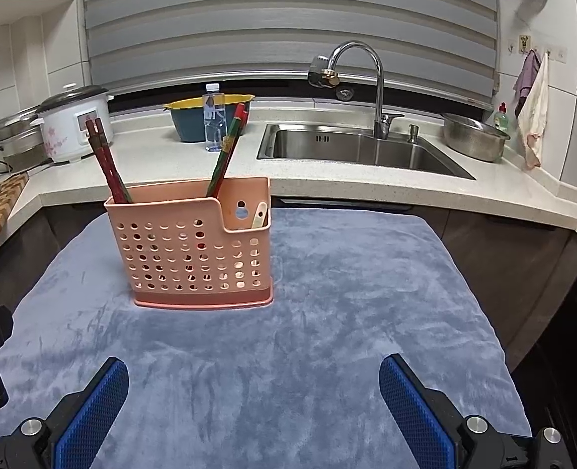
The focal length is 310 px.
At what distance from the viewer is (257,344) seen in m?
0.32

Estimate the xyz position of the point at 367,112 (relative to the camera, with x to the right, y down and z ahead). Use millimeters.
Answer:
(304, -461, 1086)

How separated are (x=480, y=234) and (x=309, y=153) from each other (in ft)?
2.06

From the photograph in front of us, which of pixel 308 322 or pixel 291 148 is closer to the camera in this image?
pixel 308 322

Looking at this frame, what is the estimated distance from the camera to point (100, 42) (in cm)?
91.6

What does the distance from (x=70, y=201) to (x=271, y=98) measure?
81.4 centimetres

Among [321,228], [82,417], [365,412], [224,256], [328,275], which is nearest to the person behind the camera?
[82,417]

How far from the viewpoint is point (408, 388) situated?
0.08m

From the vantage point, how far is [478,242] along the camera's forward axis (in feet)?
2.28

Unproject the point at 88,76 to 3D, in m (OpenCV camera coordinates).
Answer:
(-0.795, -0.698, 0.982)

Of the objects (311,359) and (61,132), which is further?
(61,132)

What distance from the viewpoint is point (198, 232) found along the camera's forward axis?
0.32 meters

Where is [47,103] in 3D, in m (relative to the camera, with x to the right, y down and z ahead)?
(-0.717, -0.441, 0.687)

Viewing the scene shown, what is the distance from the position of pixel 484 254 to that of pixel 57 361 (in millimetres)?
917

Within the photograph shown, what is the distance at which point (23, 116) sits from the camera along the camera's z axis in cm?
71.5

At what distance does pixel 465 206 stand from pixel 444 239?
0.325 ft

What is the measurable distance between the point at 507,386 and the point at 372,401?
0.561 feet

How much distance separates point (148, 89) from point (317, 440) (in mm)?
1258

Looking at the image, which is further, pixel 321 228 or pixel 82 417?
pixel 321 228

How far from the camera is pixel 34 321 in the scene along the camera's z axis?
32.2cm

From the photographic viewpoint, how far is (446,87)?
3.425 feet

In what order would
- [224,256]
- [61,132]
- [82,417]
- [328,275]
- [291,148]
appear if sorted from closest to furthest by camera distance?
[82,417], [224,256], [328,275], [61,132], [291,148]

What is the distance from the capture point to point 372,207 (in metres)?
0.64
